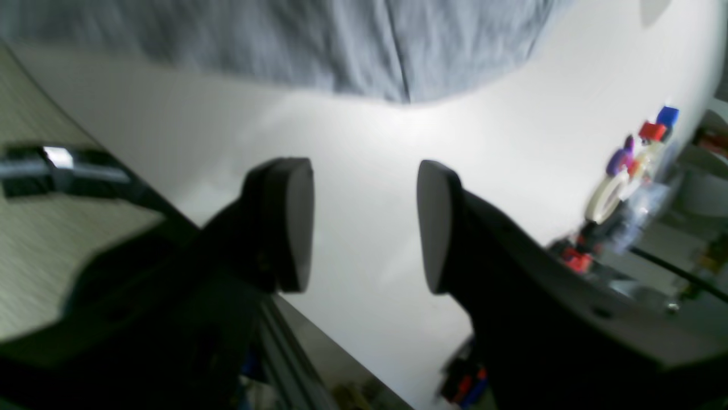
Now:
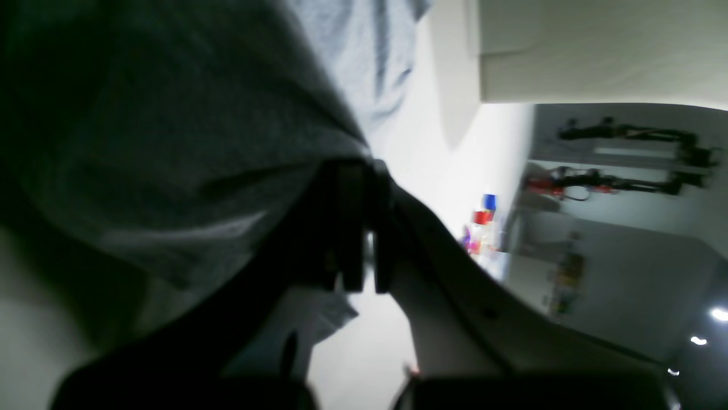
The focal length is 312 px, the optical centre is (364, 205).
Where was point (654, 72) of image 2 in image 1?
out of view
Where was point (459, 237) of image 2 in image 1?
[618, 147]
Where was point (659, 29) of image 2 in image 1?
out of view
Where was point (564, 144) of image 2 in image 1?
out of view
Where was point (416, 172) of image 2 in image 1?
[601, 28]
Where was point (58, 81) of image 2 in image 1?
out of view
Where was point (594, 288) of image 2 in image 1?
out of view
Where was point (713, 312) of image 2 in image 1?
out of view
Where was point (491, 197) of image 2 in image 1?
[672, 111]
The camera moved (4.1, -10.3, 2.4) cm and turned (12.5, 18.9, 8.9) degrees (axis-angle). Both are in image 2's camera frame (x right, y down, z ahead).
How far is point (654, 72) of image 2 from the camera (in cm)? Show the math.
In image 1: out of view, so can't triangulate
Depth: about 55.2 cm
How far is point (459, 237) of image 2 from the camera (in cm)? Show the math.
In image 1: (618, 147)
Lens distortion: small
Corrected for the turn = (618, 147) rotated by (-12.5, -18.9, -8.9) degrees = (471, 196)
Shift in y = 196 - 237 = -41 px
Pixels from centre = 196 - 205 = -9 px
Depth = (focal length * move down - pixels from centre * move ahead) / shift = (312 * (-10.3) - (-9) * 2.4) / (-41) = (-3213.6 - (-21.6)) / (-41) = -3192 / (-41) = 77.9 cm
